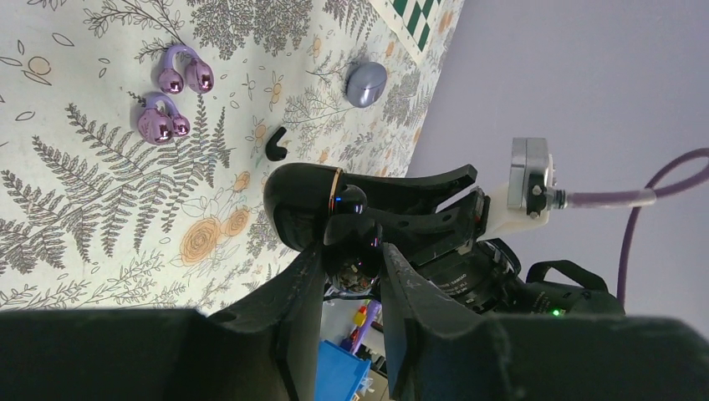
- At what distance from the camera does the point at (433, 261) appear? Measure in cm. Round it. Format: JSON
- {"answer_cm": 27}
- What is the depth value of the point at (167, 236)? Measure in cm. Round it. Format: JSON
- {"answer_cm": 25}
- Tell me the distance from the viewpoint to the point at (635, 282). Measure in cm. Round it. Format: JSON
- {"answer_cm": 76}
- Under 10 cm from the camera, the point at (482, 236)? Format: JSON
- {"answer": false}
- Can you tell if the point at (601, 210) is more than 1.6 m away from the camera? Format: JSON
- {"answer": false}
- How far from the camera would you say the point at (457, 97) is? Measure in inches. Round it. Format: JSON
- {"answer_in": 31}
